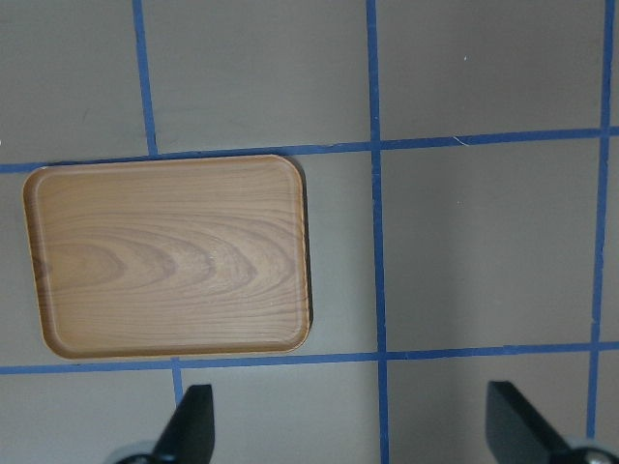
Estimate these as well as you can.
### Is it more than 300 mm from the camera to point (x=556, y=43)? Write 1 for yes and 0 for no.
1

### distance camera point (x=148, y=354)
526 mm

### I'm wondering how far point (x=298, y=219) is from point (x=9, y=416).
430 mm

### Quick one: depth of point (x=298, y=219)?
495 mm

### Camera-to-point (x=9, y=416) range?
544 mm

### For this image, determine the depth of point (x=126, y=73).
477 mm

